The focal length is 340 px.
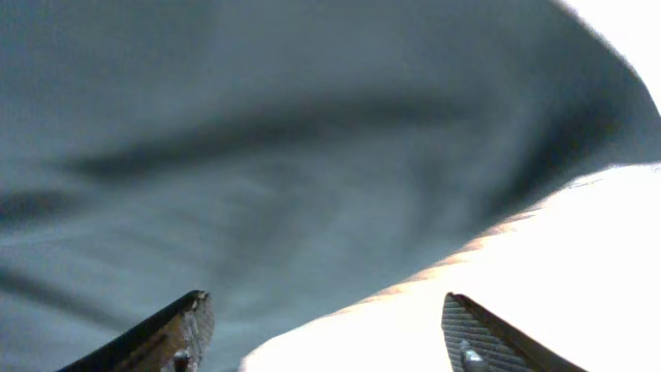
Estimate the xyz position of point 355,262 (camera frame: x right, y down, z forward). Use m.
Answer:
(0.015, 0.041, 0.176)

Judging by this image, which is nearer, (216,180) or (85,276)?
(216,180)

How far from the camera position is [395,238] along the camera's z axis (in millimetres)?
164

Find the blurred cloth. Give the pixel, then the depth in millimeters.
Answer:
[258, 134], 135 millimeters

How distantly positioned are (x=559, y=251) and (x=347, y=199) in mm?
111

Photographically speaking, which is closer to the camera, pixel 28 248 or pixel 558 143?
pixel 558 143

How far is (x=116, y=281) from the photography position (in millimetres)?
194

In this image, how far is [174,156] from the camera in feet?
0.467

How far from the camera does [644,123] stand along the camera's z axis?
0.408 feet

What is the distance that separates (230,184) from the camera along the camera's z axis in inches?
5.88

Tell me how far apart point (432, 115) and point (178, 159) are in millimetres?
106

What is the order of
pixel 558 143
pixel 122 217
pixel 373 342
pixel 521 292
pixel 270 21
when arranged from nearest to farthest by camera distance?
1. pixel 270 21
2. pixel 558 143
3. pixel 122 217
4. pixel 521 292
5. pixel 373 342

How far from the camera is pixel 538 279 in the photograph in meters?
0.178

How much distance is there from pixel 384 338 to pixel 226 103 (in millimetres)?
177

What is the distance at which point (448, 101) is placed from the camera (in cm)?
12.3

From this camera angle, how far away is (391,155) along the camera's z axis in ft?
0.450

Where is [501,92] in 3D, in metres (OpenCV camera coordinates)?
(0.063, -0.033, 0.120)

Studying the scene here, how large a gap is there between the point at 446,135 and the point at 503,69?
3.0 cm
